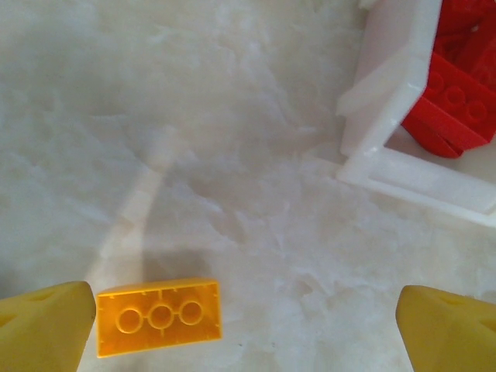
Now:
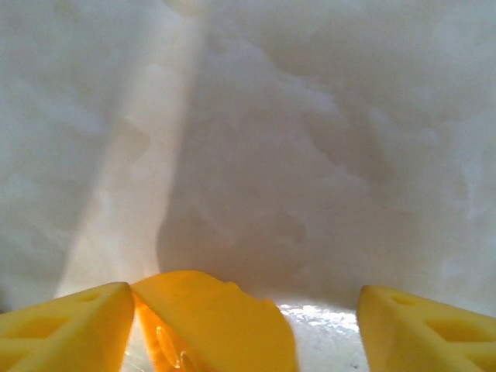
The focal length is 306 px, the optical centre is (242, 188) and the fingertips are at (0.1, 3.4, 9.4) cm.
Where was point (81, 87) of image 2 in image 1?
[100, 200]
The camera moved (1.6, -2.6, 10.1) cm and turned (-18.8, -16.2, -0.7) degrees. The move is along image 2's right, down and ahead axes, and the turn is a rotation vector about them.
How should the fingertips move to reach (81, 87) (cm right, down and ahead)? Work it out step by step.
In image 1: (100, 200)
Lens distortion: small
With the camera's turn undone = (100, 200) rotated by (18.8, 16.2, 0.7) degrees = (193, 99)
Shift in x = 193 - 81 = 112 px
Pixels from centre = 193 - 242 = -49 px
Depth = (focal length · move right - pixels from centre · move ahead) / shift = (306 · 1.6 - (-49) · 10.1) / 112 = (489.6 - (-494.9)) / 112 = 984.5 / 112 = 8.8 cm
Right of the camera = (x - centre x) · depth / focal length = (81 - 242) · 8.8 / 306 = -4.6 cm
Down from the camera = (y - centre y) · depth / focal length = (87 - 188) · 8.8 / 306 = -2.9 cm
From the fingertips = (right, down, depth) - fingertips = (-4.6, -2.9, 8.8) - (0.1, 3.4, 9.4) = (-4.7, -6.3, -0.6) cm
Between the fingers? no
